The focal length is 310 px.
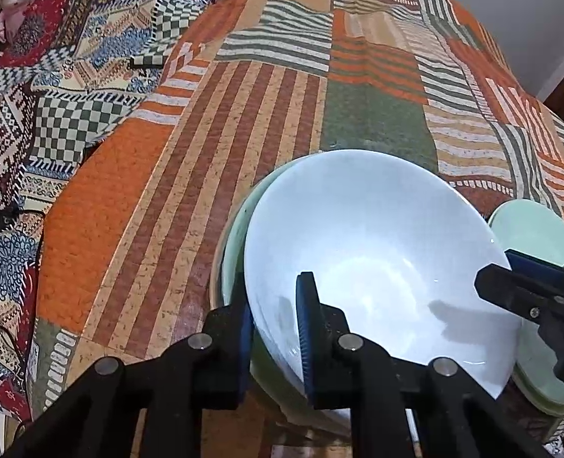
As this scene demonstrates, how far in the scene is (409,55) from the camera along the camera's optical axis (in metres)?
0.339

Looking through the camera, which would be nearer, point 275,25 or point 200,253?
point 200,253

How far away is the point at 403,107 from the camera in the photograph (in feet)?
0.922

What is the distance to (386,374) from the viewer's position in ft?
0.220

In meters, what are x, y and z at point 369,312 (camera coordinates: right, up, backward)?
(0.046, -0.045, -0.157)

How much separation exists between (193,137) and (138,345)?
6.41 inches

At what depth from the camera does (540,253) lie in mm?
204

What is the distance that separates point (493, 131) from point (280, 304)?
302 millimetres

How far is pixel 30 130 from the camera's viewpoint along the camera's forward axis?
33.4 cm

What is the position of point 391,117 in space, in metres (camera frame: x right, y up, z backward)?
(0.105, 0.106, -0.270)

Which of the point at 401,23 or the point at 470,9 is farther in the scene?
the point at 470,9

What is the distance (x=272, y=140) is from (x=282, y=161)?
0.077 ft

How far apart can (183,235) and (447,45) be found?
52.7 centimetres

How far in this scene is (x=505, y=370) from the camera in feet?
0.363

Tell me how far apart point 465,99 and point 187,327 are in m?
0.382

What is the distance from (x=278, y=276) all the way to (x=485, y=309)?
116mm

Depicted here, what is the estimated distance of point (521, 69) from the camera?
4.797ft

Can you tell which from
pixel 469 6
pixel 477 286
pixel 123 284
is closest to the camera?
pixel 477 286

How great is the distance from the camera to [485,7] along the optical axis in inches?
43.58

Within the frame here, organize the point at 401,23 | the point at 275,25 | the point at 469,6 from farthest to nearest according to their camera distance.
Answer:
the point at 469,6, the point at 401,23, the point at 275,25

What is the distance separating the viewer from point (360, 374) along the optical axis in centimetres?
6.9

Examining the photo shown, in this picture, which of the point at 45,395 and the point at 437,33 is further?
the point at 437,33

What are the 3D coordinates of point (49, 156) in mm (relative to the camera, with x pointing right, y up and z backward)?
(-329, 95, -340)
